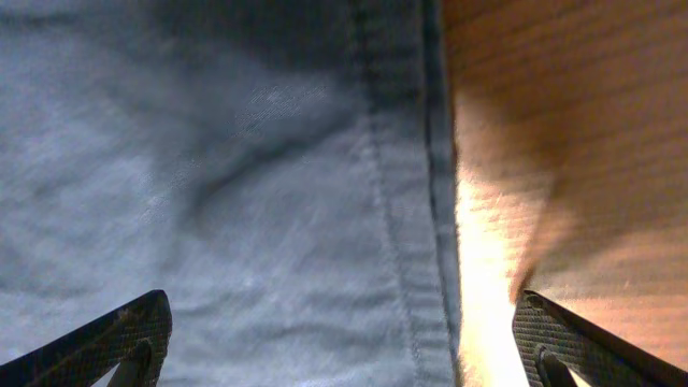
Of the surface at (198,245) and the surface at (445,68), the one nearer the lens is the surface at (445,68).
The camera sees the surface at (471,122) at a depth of 75 mm.
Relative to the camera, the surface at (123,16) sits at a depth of 78 mm.
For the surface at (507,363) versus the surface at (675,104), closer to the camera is the surface at (675,104).
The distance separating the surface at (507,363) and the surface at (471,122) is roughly 86 mm.
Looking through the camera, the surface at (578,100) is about 68 mm away.
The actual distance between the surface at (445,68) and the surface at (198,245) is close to 91 mm.
